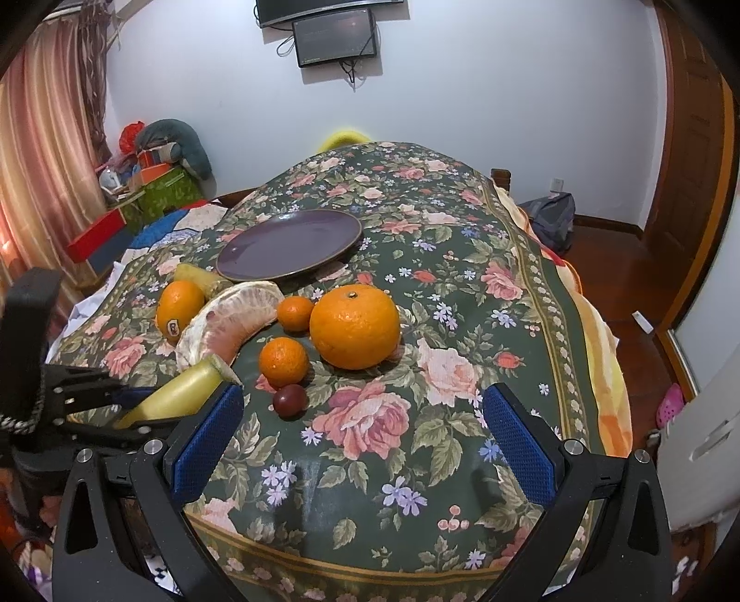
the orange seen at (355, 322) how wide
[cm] That'd be about 6.3cm.
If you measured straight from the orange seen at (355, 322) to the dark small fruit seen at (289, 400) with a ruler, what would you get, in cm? ~6.7cm
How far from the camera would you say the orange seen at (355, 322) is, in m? The orange seen at (355, 322) sits about 0.187m away.
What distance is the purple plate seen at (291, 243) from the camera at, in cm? The purple plate seen at (291, 243) sits about 37.1cm away.
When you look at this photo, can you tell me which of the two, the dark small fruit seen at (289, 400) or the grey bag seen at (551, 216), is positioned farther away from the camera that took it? The grey bag is farther.
